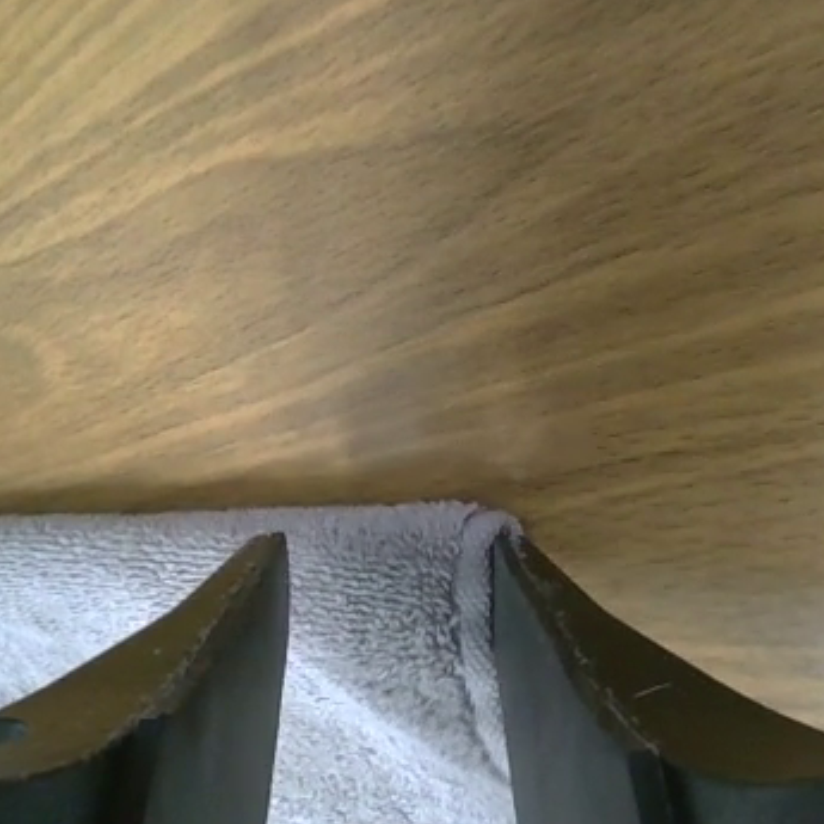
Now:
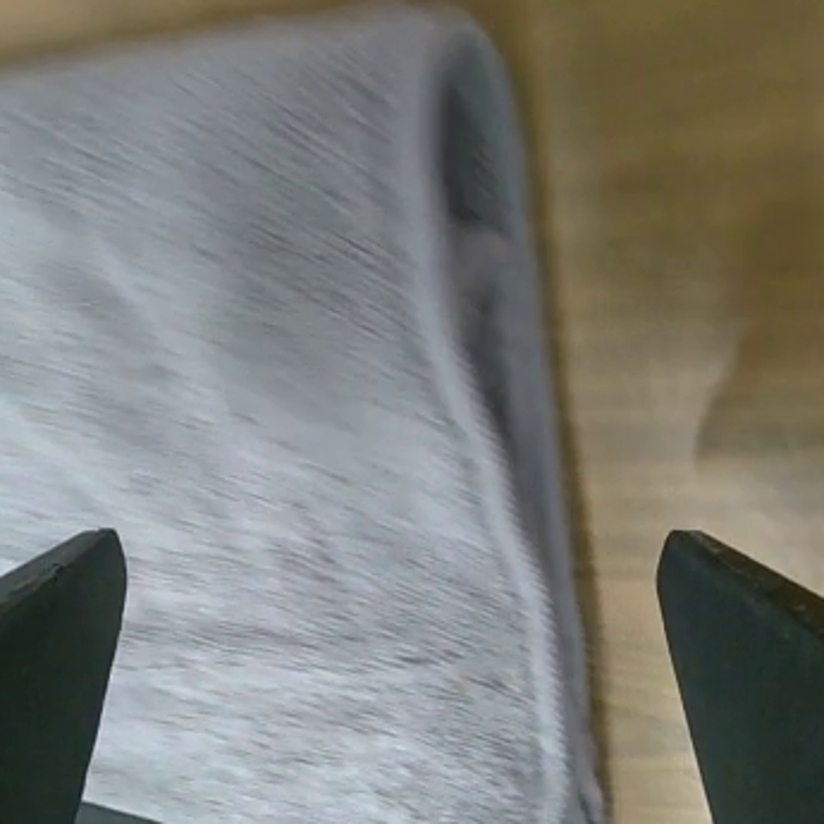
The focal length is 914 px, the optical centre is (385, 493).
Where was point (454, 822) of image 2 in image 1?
out of view
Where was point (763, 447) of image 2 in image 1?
out of view
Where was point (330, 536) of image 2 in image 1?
out of view
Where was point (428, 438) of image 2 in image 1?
out of view
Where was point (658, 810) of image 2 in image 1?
out of view
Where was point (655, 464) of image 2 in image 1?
out of view
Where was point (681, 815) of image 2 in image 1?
out of view
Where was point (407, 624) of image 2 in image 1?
out of view
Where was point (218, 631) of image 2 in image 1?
out of view
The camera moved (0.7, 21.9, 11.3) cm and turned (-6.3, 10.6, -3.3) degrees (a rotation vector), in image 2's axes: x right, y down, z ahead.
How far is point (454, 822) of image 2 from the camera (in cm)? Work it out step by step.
Match in image 1: out of view, so can't triangulate
Depth by eye ≈ 21.9 cm
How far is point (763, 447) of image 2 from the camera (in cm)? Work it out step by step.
Match in image 1: out of view, so can't triangulate
Depth by eye ≈ 16.9 cm
